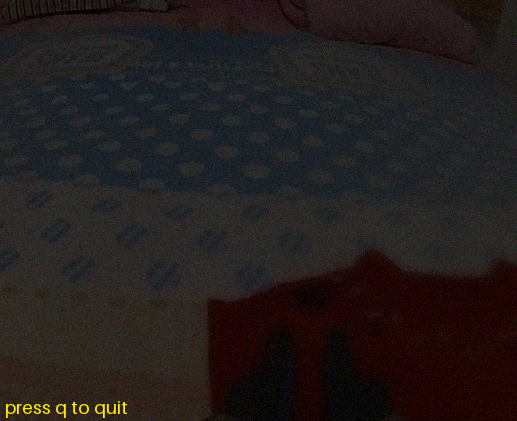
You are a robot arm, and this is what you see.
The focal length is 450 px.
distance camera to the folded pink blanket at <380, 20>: 112 cm
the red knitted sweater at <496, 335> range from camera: 32 cm
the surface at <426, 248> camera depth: 42 cm
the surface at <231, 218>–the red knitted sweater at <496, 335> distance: 27 cm
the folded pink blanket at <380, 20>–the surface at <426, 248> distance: 92 cm
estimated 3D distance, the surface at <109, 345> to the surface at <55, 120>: 42 cm
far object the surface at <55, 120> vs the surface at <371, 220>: the surface at <55, 120>
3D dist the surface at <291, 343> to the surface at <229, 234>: 30 cm
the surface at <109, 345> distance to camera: 30 cm
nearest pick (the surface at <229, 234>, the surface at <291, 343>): the surface at <291, 343>
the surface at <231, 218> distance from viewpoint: 43 cm
